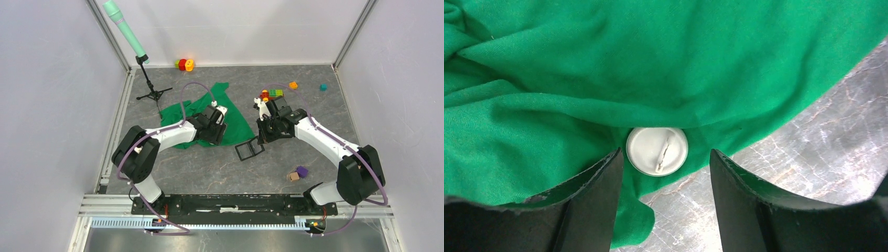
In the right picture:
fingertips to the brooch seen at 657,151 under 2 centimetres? Yes
